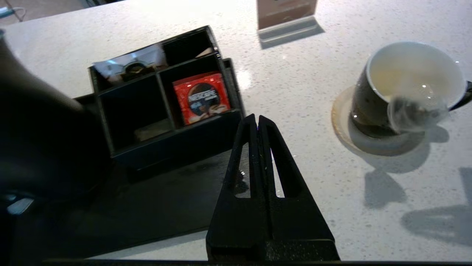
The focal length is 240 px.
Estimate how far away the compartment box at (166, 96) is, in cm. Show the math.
Actual span ~ 16.5 cm
Edges: (150, 44), (189, 164)
Span in the image = sqrt((189 - 150)**2 + (164 - 44)**2) = 126 px
Depth = focal length * actual span / span in the image = 240 * 16.5 / 126 = 31.4 cm
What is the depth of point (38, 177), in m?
0.28
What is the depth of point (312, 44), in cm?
40.0
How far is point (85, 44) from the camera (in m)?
0.46
